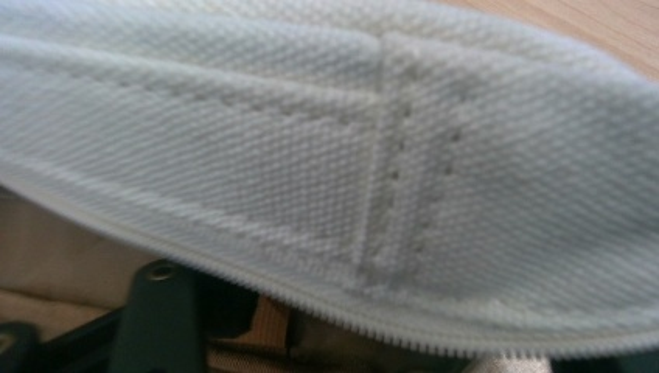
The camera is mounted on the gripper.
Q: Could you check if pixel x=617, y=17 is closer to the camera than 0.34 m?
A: Yes.
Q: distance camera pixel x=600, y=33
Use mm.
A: Around 153 mm.
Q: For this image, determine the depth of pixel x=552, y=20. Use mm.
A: Around 159 mm.
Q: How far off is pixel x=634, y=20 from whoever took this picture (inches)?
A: Around 6.1 in.
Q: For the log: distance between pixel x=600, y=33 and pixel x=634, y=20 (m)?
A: Around 0.018 m.
